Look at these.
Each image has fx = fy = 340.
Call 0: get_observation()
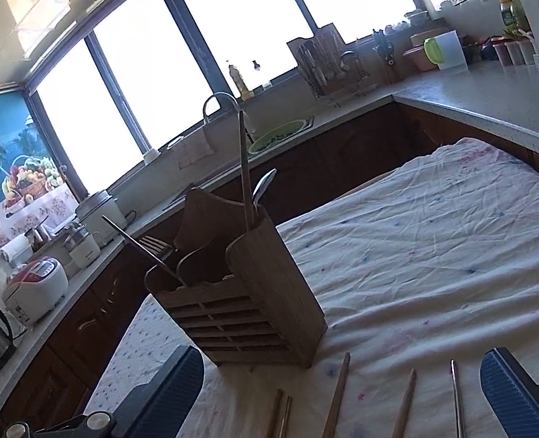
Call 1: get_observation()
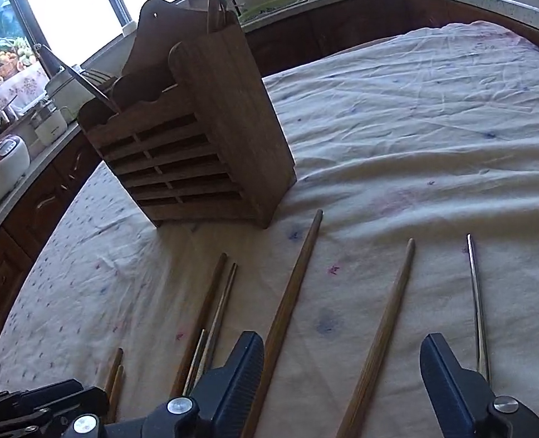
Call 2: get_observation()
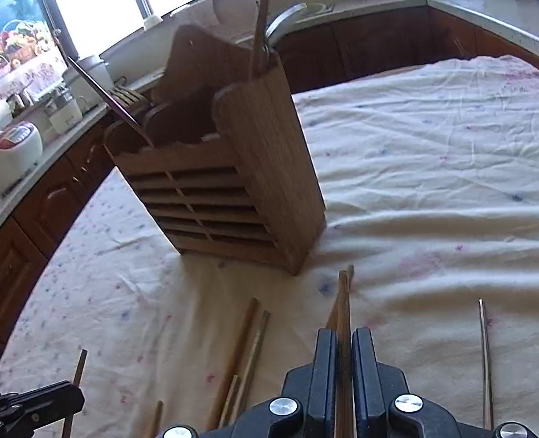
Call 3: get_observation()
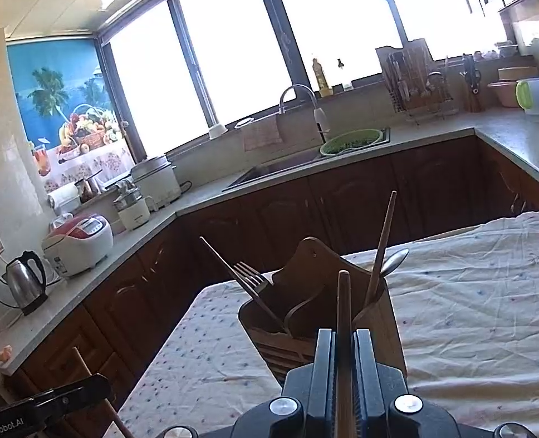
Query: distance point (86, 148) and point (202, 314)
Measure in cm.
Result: 185.8 cm
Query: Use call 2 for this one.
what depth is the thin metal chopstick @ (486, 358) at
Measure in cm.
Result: 14.1 cm
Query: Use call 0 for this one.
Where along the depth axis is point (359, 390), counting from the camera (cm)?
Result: 24.1 cm
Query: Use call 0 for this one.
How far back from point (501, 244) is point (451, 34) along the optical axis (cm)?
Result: 67.8 cm
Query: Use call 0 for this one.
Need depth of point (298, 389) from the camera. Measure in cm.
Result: 28.0 cm
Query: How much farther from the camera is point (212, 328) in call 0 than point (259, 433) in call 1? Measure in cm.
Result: 20.0 cm
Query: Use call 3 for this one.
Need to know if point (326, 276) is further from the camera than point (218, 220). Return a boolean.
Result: false
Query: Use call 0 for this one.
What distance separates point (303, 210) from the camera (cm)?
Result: 144.2 cm
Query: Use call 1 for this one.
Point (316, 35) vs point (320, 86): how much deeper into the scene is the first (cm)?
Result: 72.5 cm
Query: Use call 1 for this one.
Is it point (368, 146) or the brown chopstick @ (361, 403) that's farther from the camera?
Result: point (368, 146)
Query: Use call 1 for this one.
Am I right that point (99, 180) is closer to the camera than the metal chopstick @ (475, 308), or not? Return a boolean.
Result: false
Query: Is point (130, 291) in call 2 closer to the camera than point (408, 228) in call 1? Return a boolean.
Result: false
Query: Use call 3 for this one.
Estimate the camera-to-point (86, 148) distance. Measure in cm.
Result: 201.8 cm
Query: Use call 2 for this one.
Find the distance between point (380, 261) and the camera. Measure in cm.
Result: 22.2 cm
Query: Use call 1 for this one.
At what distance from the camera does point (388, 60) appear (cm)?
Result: 39.8 cm
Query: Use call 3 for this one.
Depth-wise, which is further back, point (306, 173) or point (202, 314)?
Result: point (306, 173)
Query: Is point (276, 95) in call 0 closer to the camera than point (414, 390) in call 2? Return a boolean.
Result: false
